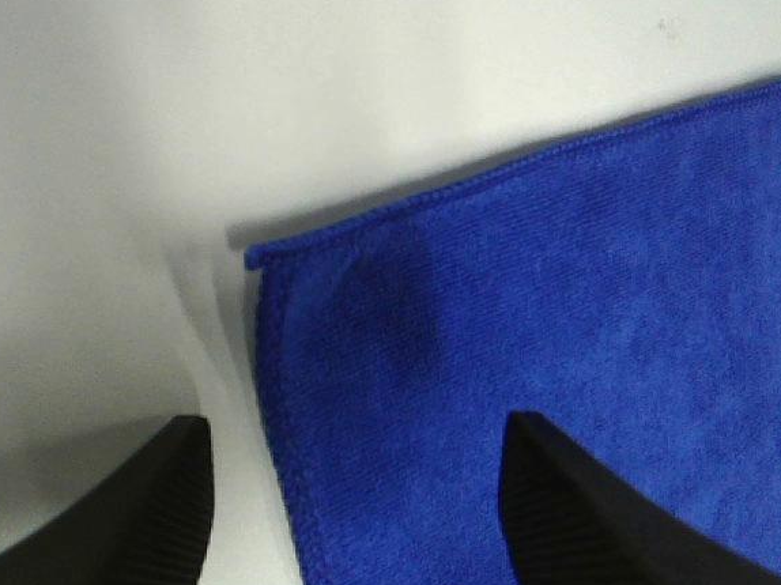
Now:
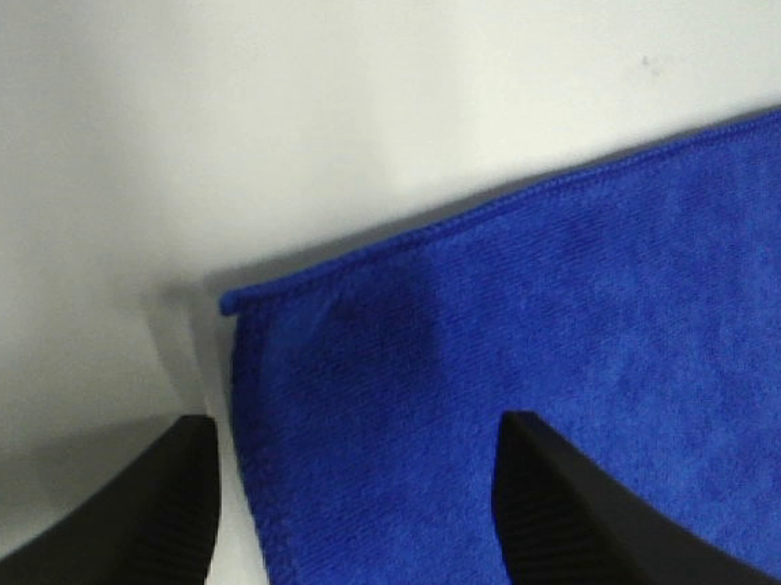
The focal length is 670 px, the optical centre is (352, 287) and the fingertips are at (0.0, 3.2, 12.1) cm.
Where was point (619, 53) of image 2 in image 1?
[636, 15]
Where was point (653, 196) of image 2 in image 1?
[667, 160]
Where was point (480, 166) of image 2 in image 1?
[496, 128]
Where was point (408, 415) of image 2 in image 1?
[426, 372]
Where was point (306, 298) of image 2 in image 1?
[329, 255]
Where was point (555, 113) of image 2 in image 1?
[573, 75]
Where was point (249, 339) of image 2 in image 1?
[273, 294]
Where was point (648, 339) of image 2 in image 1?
[659, 303]
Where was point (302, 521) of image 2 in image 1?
[323, 473]
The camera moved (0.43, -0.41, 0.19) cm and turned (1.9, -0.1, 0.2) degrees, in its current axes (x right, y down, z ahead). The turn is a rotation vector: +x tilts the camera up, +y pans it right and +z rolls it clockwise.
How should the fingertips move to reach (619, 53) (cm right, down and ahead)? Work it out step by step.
Same point in image 1: (636, 15)
Lens distortion: small, but the point shifts too little to triangulate reliably
Depth by eye: about 17.4 cm
Right of the camera = (x - centre x) * depth / focal length = (619 - 352) * 17.4 / 670 = 6.9 cm
Down from the camera = (y - centre y) * depth / focal length = (53 - 287) * 17.4 / 670 = -6.1 cm
Offset = (right, down, depth) - fingertips = (6.9, -6.1, 17.4) - (0.0, 3.2, 12.1) = (6.9, -9.3, 5.3) cm
Between the fingers? no
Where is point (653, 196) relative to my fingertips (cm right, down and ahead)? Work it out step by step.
Same point in image 1: (667, 160)
Lens distortion: small, but the point shifts too little to triangulate reliably
Depth by eye: about 18.2 cm
Right of the camera = (x - centre x) * depth / focal length = (653 - 352) * 18.2 / 670 = 8.2 cm
Down from the camera = (y - centre y) * depth / focal length = (196 - 287) * 18.2 / 670 = -2.5 cm
Offset = (right, down, depth) - fingertips = (8.2, -2.5, 18.2) - (0.0, 3.2, 12.1) = (8.2, -5.7, 6.1) cm
Between the fingers? no
